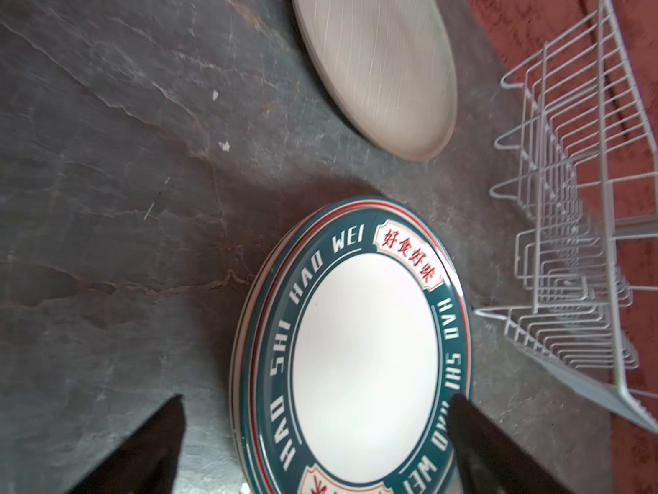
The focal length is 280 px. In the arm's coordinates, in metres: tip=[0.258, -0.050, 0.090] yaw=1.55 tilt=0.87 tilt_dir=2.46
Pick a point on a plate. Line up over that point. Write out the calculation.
Plate: at (350, 365)
Spot straight below the gripper: (262, 381)
Offset right in the picture ≈ 0.075 m
Offset up in the picture ≈ -0.005 m (as if seen from straight overhead; perspective puts the point's pixel above the landing spot)
Picture right, in the arm's axes = (cos(yaw), sin(yaw)) = (cos(1.55), sin(1.55)) = (0.021, 1.000)
Picture up, in the arm's axes = (-sin(yaw), cos(yaw)) = (-1.000, 0.021)
Move = offset right × picture right + offset up × picture up = 0.075 × (0.021, 1.000) + (-0.005) × (-1.000, 0.021) = (0.007, 0.075) m
Goal = tip + move = (0.258, -0.050) + (0.007, 0.075) = (0.265, 0.025) m
Length of the move = √(0.007² + 0.075²) = 0.075 m
Lined up before the move (within 0.02 m)? 0.075 ≥ 0.02, so no
